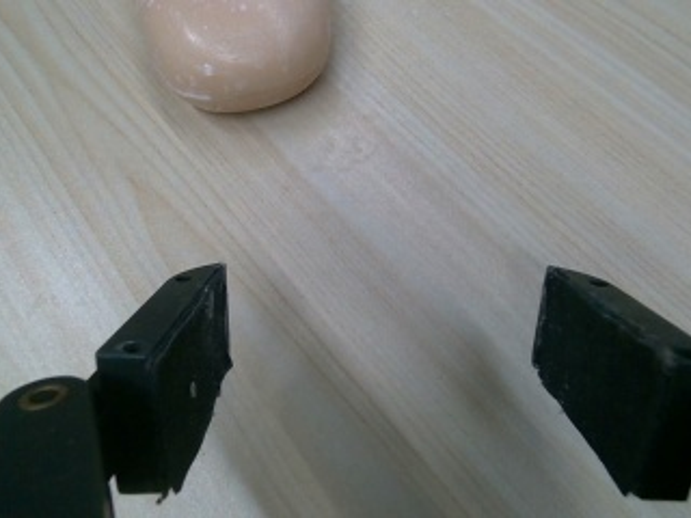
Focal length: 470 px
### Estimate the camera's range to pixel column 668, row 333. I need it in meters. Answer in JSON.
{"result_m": 0.069}

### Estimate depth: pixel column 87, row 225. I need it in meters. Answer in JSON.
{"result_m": 0.135}

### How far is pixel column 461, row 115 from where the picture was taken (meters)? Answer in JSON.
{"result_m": 0.144}

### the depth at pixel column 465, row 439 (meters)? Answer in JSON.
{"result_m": 0.117}

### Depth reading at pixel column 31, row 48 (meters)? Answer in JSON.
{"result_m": 0.155}

